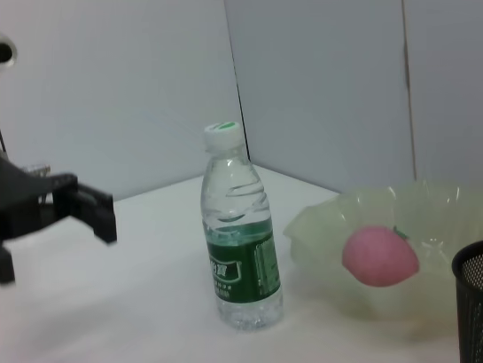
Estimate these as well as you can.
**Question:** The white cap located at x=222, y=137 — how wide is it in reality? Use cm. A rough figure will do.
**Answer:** The white cap located at x=222, y=137: about 3 centimeters.

